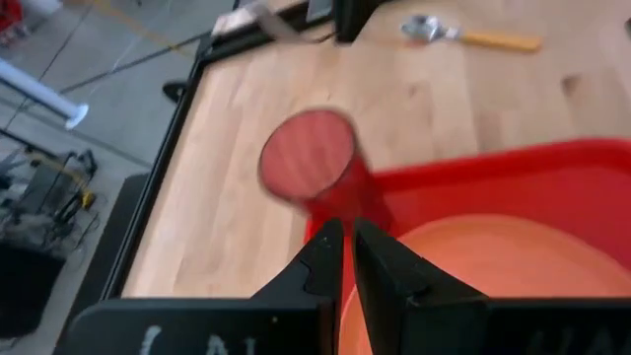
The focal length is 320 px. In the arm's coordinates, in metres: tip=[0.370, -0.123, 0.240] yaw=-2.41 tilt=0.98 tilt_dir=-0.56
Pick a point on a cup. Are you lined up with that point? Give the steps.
Cup: at (311, 169)
Where the gripper would land, going straight down: (431, 331)
Offset right in the picture: about -0.072 m
Offset up in the picture: about 0.131 m
Picture right, in the arm's axes = (cos(yaw), sin(yaw)) = (cos(-2.41), sin(-2.41)) = (-0.744, -0.668)
Picture up, in the arm's axes = (-sin(yaw), cos(yaw)) = (0.668, -0.744)
Move = offset right * picture right + offset up * picture up = -0.072 * (-0.744, -0.668) + 0.131 * (0.668, -0.744) = (0.141, -0.049) m
Target = tip + move = (0.370, -0.123) + (0.141, -0.049) = (0.511, -0.172) m
Length of the move = sqrt(0.141^2 + (-0.049)^2) = 0.149 m
Lined up (within 0.02 m)? 0.149 >= 0.02, so no
